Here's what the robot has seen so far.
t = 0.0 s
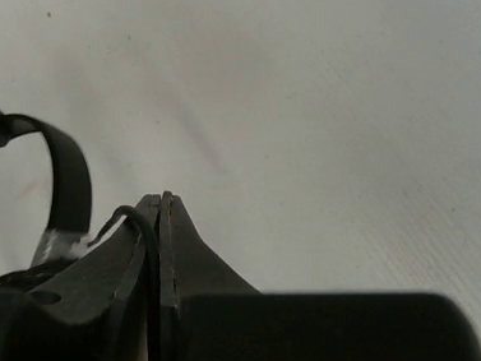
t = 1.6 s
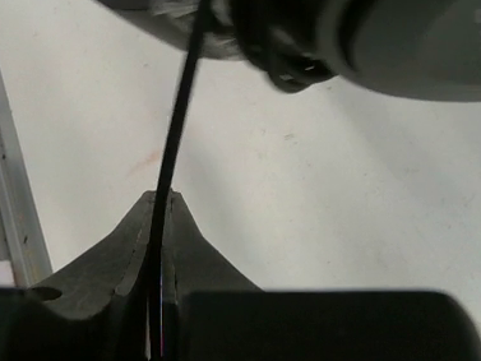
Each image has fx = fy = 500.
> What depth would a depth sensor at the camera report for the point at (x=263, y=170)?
352 mm
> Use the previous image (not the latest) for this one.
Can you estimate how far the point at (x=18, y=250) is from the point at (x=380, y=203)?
317 mm
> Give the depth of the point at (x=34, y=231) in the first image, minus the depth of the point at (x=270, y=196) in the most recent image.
102 mm
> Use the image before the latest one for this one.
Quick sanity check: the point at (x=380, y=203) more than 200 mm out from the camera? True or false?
True
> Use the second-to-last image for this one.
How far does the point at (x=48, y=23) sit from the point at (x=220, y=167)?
254 mm
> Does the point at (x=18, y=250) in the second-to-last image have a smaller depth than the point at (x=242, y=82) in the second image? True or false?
False
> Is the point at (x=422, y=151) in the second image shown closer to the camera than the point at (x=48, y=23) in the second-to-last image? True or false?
True
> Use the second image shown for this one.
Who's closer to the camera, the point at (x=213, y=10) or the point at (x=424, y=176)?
The point at (x=213, y=10)
